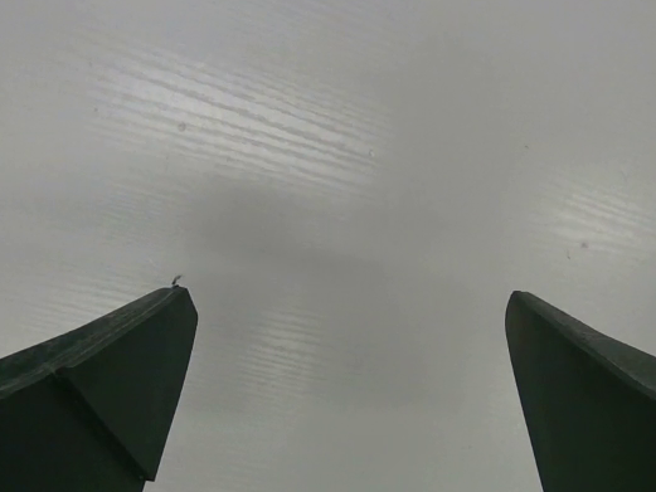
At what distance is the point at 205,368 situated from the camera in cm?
28.7

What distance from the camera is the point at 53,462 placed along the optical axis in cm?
8.8

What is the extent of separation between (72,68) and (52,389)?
215 millimetres

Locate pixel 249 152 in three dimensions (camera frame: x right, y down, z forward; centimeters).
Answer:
(-3.9, -4.7, 27.6)

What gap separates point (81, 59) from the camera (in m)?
0.260

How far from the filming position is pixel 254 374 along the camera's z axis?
291 mm

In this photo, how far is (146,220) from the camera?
10.76 inches

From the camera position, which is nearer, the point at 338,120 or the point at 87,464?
the point at 87,464

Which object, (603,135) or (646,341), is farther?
(646,341)

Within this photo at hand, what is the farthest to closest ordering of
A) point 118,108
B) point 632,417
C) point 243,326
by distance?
point 243,326
point 118,108
point 632,417

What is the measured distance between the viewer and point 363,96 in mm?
281

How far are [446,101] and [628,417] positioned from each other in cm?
23.6

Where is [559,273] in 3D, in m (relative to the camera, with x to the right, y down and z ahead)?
(0.136, 0.016, 0.311)

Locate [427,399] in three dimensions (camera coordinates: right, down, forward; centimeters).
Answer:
(5.7, 8.7, 30.8)

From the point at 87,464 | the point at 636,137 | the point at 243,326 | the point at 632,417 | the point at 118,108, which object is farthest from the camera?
the point at 636,137

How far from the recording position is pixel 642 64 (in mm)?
302

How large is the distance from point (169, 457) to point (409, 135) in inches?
8.28

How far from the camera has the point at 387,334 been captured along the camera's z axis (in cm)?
30.0

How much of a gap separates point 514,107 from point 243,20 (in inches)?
5.91

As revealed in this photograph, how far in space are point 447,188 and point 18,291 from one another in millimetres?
220

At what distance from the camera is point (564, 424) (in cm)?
10.3

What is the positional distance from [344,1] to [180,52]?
8.5cm
